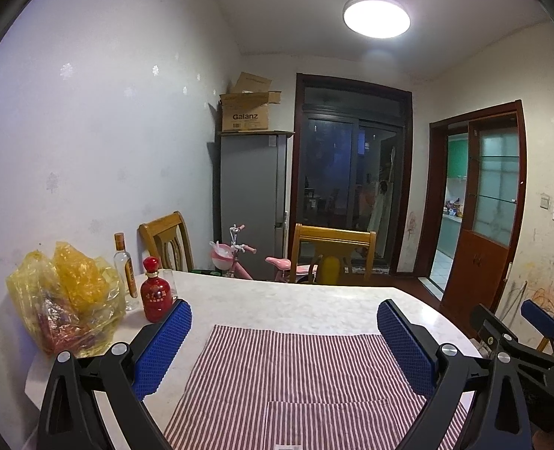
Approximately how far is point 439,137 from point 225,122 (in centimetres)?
264.7

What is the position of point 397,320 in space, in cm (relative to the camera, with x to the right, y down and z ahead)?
(5.5, 4.3, 8.7)

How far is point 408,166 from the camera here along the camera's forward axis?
2521 millimetres

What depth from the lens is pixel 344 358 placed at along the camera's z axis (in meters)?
0.485

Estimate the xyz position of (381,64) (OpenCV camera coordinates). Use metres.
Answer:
(1.290, -2.051, 2.156)

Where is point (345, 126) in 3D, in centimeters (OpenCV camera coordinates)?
(84.4, -123.3, 259.5)

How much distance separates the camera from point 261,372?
1.449ft

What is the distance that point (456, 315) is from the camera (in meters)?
1.673

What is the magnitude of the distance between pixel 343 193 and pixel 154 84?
2.440 meters

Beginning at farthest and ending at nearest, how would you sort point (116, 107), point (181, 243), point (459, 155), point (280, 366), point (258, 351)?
1. point (459, 155)
2. point (181, 243)
3. point (116, 107)
4. point (258, 351)
5. point (280, 366)

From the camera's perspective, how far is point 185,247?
1363 millimetres

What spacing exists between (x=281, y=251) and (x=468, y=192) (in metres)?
2.035

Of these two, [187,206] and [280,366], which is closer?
[280,366]

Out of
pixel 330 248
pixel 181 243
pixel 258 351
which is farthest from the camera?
pixel 181 243

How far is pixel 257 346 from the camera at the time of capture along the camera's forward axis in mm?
529

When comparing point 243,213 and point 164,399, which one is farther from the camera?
point 243,213

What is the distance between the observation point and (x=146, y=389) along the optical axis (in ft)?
0.204

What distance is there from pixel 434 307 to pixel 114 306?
271.9 centimetres

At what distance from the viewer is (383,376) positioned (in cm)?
40.9

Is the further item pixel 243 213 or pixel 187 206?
pixel 243 213

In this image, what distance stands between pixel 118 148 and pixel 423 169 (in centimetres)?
312.3

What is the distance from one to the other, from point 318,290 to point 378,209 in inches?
95.83

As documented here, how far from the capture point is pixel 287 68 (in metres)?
2.357
